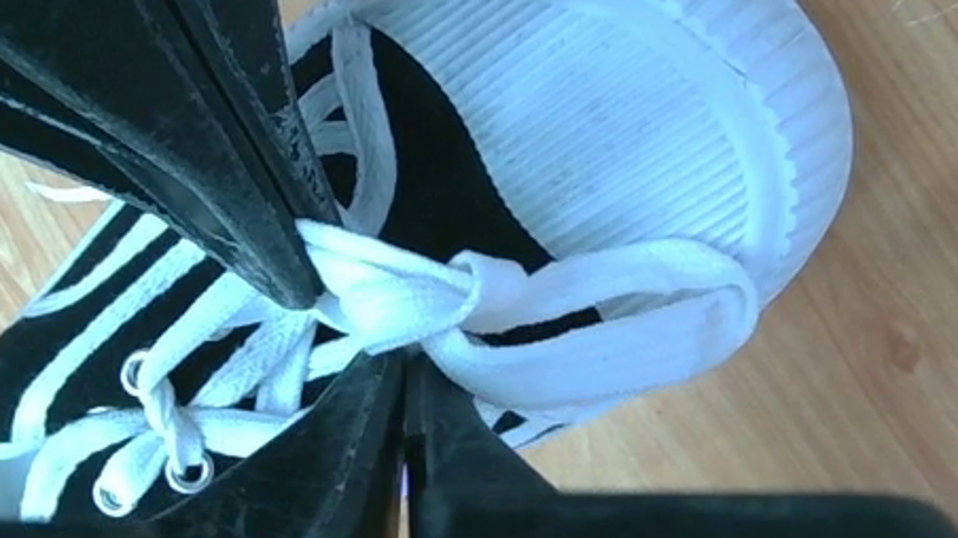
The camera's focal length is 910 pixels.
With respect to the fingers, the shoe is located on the right.
